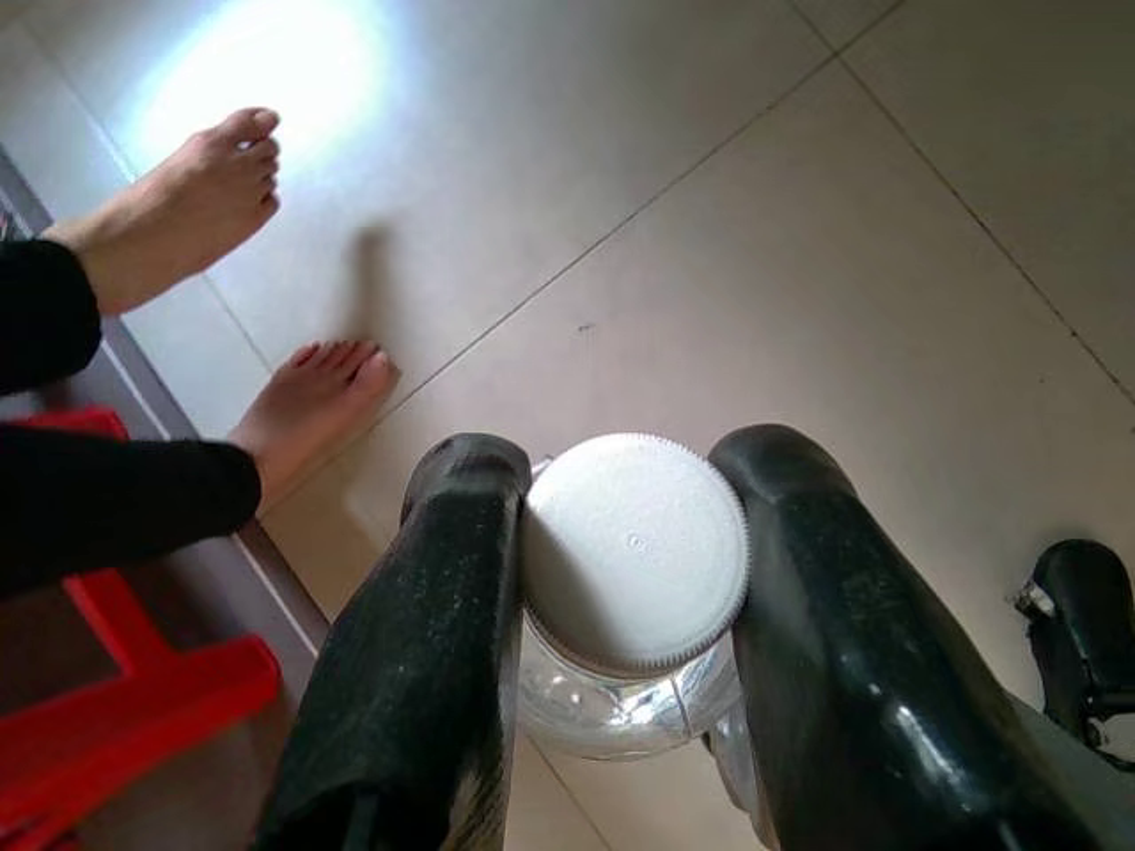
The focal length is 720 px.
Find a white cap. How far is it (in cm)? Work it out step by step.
Location: (632, 532)
Opposite edges: (634, 435), (634, 678)
Apparent span = 678 - 435 = 243 px
Physical span ≈ 2.8 cm
Depth = focal length * physical span / apparent span = 720 * 2.8 / 243 = 8.3 cm
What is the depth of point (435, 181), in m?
0.69
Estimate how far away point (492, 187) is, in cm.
68.2
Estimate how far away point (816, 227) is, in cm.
63.4
